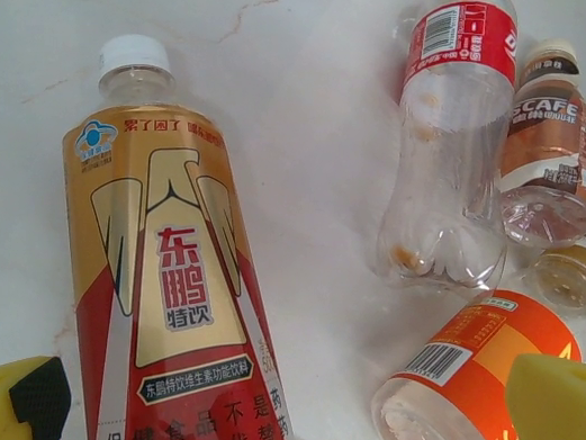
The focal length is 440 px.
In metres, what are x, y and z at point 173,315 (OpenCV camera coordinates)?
(-0.038, 0.030, 0.139)

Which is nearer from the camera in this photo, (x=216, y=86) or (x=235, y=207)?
(x=235, y=207)

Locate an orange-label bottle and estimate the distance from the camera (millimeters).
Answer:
(480, 376), 184 millimeters

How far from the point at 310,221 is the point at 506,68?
0.444 feet

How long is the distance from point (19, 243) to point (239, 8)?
0.586 ft

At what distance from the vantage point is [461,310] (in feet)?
0.770

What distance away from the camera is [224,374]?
5.48 inches

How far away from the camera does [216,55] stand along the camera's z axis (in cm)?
24.7

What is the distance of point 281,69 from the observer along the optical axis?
260 millimetres

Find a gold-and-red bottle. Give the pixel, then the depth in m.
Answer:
(171,316), 0.139 m

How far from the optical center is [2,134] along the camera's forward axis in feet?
0.638

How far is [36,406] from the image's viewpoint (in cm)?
8.2

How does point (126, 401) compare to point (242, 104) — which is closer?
point (126, 401)

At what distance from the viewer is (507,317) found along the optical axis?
0.679 ft

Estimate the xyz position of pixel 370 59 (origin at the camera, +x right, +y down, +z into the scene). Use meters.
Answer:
(0.051, -0.105, 0.288)

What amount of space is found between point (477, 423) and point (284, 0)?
252 mm

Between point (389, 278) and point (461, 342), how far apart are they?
51mm

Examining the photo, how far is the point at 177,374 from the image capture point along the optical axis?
0.438 ft

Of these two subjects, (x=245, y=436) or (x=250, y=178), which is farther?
(x=250, y=178)
